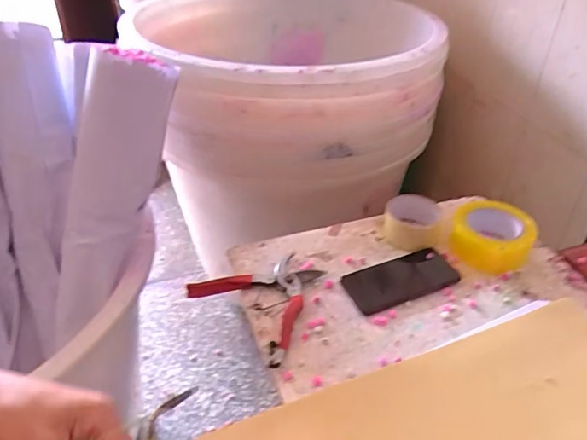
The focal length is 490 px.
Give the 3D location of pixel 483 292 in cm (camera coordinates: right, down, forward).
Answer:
(26.7, 10.1, 67.6)

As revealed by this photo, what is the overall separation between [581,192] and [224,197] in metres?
0.774

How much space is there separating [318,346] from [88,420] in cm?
28.7

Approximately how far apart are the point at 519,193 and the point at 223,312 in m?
0.905

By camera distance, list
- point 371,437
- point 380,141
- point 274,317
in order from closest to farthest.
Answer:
point 371,437 → point 274,317 → point 380,141

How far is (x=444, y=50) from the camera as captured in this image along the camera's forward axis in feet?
3.347

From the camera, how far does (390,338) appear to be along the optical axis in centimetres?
61.4

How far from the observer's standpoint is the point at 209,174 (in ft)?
3.349

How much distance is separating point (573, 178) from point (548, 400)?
2.321 ft

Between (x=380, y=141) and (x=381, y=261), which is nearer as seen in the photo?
(x=381, y=261)

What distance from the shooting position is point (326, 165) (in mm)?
982

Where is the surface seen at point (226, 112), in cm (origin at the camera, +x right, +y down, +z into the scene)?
(-12.3, -20.0, 92.5)

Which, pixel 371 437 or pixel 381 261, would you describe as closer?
pixel 371 437

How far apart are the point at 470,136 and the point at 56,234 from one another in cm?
116.4

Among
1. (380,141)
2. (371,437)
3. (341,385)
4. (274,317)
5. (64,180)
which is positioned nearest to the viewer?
(371,437)

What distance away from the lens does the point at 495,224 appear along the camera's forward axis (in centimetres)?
74.7

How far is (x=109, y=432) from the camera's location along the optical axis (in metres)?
0.380

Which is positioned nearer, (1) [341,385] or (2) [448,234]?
(1) [341,385]

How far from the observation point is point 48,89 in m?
0.786

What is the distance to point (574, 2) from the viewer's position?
3.178 feet

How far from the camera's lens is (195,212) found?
3.919 feet

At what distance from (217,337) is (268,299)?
80.4 cm

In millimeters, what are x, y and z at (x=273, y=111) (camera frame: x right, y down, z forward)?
(-36, -199, 909)
